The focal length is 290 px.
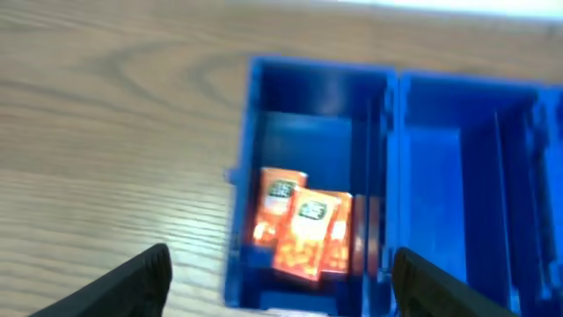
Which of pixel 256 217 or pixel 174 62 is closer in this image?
pixel 256 217

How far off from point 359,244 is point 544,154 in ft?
0.43

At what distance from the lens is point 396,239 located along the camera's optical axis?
165mm

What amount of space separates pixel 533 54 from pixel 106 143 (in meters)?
0.43

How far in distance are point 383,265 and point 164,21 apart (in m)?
0.30

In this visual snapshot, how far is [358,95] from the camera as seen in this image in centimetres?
22.6

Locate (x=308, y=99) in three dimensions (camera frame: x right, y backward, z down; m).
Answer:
(0.027, -0.237, -0.050)

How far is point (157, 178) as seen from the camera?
25.2cm

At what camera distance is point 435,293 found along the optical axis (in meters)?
0.07

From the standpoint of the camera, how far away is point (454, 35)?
29.6 cm

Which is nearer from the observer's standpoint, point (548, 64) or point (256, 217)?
point (256, 217)

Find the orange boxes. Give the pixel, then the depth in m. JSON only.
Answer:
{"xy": [303, 231], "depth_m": 0.211}

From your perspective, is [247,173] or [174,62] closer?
[247,173]

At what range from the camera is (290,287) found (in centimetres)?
21.2

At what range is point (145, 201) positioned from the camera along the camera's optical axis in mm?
247

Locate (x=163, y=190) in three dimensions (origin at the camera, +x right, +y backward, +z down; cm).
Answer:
(-9.8, -25.0, 2.7)

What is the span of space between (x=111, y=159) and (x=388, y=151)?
0.759 feet

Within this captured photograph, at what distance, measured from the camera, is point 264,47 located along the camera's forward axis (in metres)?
0.29
